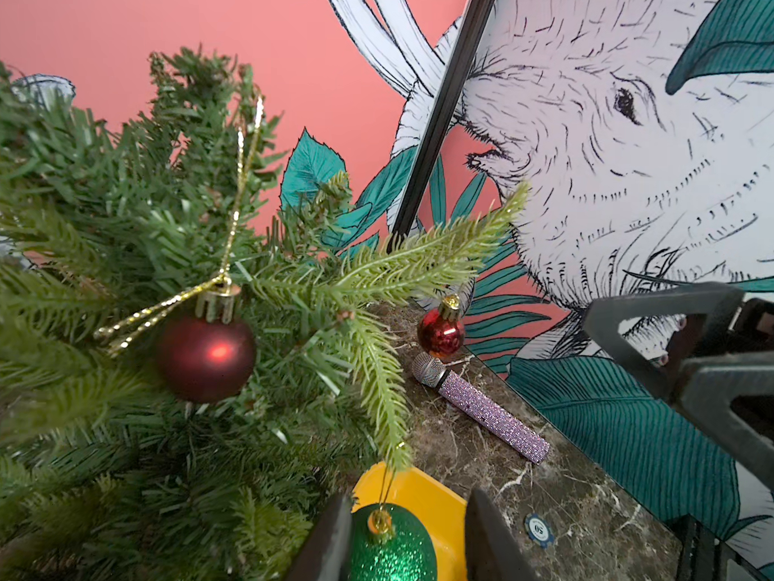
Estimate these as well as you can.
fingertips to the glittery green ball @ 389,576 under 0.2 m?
yes
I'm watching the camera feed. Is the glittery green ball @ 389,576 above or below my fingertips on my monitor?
below
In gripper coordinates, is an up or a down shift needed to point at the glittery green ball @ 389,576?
down
